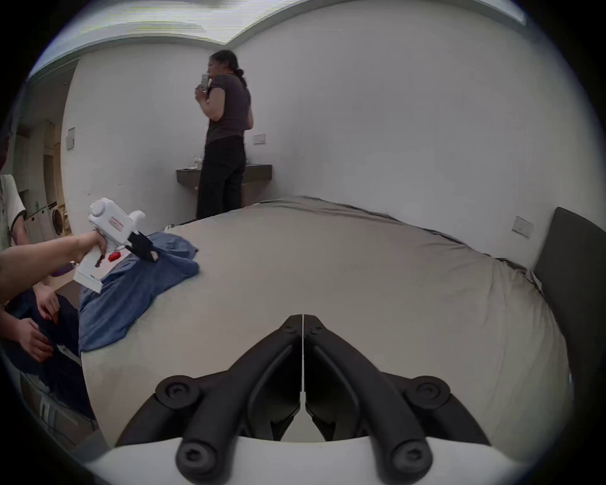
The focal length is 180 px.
What's the camera's distance to the spot at pixel (309, 106)? -> around 114.2 cm
need distance the spot at pixel (367, 114) to the spot at pixel (354, 253) -> around 95.6 cm
How far back from the lens is the spot at pixel (354, 253)? -> around 65.8 cm
Find the distance between the spot at pixel (165, 351) and the camera. -> around 25.0 cm
Which is farther from the spot the photo was taken from, the spot at pixel (367, 114) or the spot at pixel (336, 154)? -> the spot at pixel (336, 154)
Let me know the depth of the spot at pixel (376, 263). -> around 60.9 cm
How far does the spot at pixel (400, 196) lie from the point of view of this shot? -> around 103.2 cm
